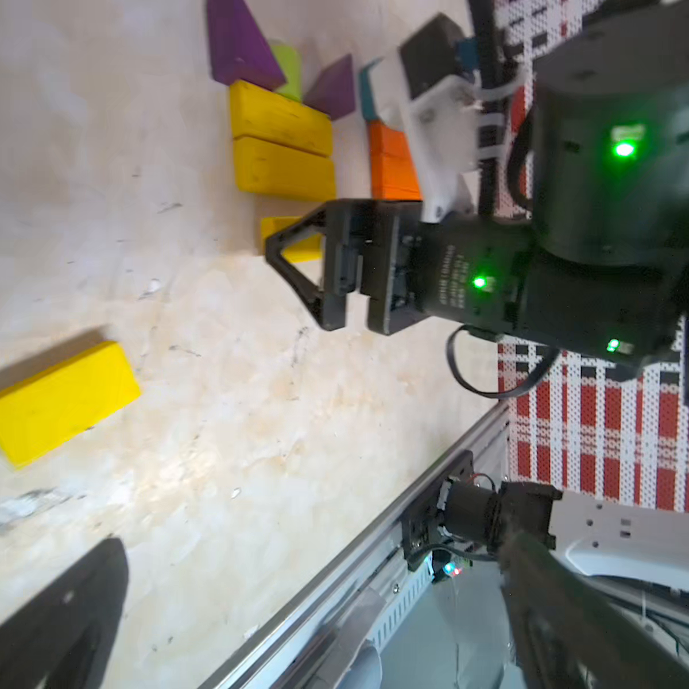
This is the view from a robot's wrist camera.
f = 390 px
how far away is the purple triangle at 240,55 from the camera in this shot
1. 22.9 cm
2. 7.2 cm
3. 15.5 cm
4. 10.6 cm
1.
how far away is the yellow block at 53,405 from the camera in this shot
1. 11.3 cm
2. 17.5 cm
2.
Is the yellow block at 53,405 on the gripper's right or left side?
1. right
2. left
2.
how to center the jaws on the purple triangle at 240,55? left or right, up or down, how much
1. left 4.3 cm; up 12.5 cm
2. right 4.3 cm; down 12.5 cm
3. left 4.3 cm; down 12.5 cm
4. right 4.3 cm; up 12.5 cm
1.
